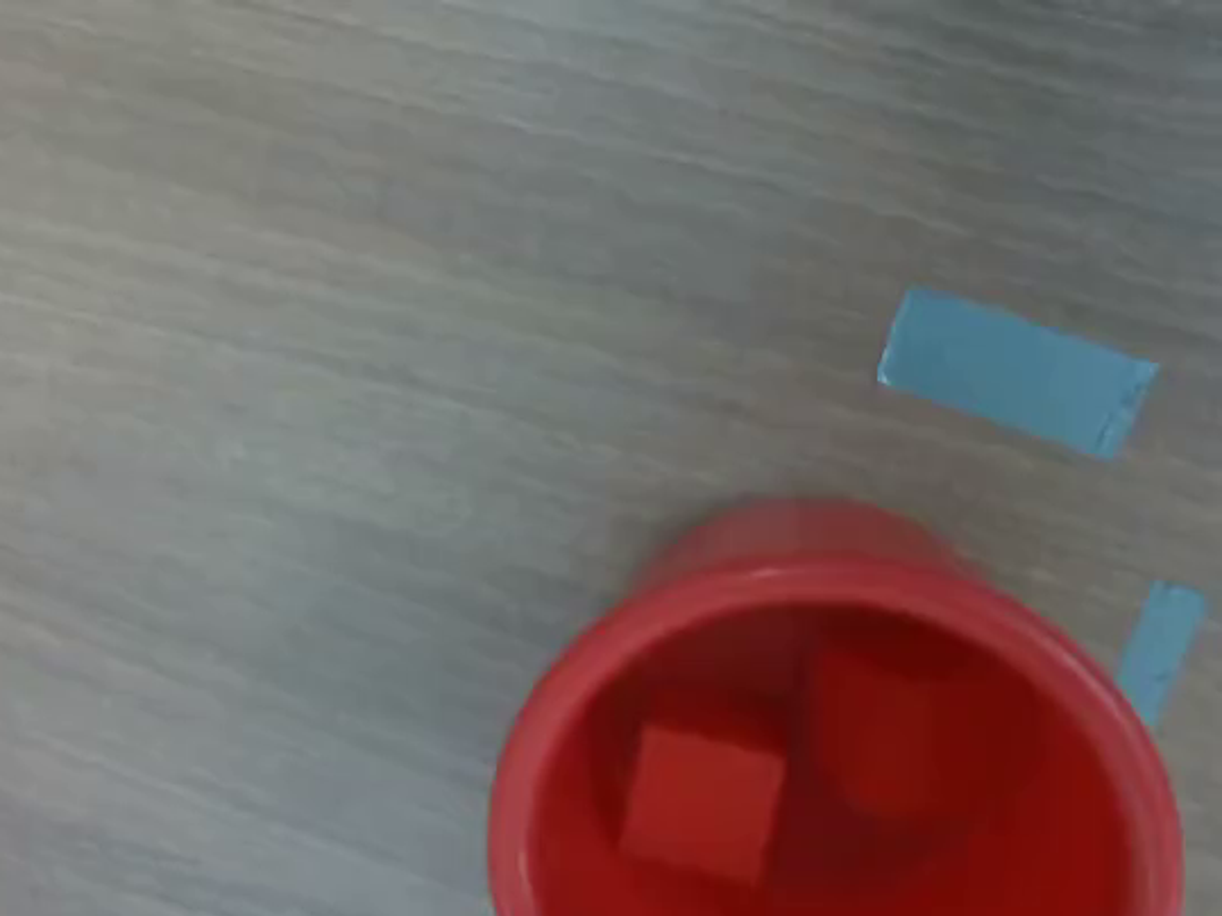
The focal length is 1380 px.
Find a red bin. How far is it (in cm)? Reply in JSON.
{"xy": [837, 828], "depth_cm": 26.8}
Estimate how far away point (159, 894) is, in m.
0.31
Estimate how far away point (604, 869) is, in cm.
24.6
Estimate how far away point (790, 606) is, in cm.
25.7
